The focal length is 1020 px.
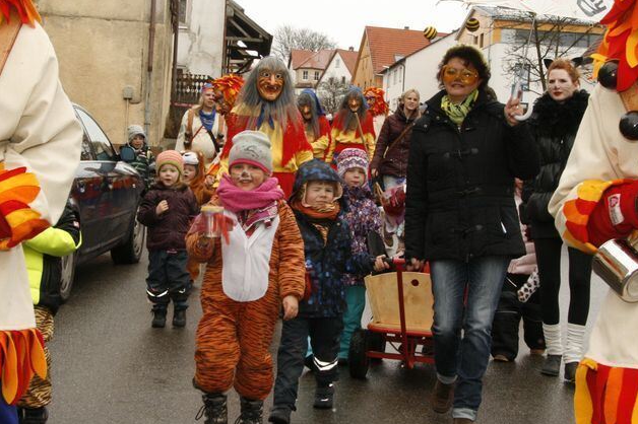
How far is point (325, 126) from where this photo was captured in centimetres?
937

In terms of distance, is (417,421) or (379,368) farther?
(379,368)

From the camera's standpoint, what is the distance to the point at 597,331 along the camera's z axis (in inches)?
130

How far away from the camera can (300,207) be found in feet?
19.2

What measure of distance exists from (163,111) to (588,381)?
2327 cm

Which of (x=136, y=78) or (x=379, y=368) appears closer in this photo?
(x=379, y=368)

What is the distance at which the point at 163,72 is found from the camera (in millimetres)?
23787

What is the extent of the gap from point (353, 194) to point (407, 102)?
13.7ft

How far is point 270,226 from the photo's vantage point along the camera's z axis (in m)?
5.26

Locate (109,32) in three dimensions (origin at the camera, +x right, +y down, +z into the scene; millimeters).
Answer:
(-4505, -3852, 21666)

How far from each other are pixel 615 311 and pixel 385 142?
7.87 meters

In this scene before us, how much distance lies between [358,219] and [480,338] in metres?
1.47

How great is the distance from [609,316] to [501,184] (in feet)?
7.46

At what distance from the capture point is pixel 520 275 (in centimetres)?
772

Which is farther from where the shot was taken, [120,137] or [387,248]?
[120,137]

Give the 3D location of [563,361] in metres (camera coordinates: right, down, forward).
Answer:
(1.67, 1.02, 7.15)

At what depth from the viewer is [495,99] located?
5.50m

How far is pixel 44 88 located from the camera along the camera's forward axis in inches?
119

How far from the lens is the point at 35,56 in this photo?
3.03 meters

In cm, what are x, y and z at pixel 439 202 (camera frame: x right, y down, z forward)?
(64, -5, 553)

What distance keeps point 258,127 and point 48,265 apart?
2598 mm

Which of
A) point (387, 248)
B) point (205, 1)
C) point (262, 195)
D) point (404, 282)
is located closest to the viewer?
point (262, 195)

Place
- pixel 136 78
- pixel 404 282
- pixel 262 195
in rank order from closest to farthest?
pixel 262 195
pixel 404 282
pixel 136 78
